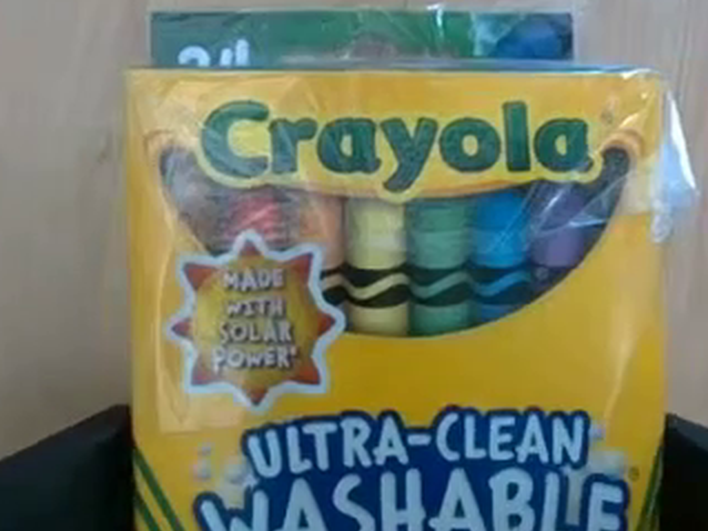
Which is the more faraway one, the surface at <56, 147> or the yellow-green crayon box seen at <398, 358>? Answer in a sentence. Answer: The surface at <56, 147> sits farther back.
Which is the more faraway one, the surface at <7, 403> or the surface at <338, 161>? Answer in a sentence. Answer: The surface at <7, 403> sits farther back.
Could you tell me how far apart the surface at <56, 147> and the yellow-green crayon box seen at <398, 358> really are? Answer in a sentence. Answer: They're about 68 mm apart.
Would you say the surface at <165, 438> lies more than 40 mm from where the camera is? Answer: Yes
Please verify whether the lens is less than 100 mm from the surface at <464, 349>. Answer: Yes
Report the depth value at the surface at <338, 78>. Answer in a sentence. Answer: The depth is 86 mm.
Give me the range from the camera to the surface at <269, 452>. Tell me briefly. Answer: Estimated at 83 mm.
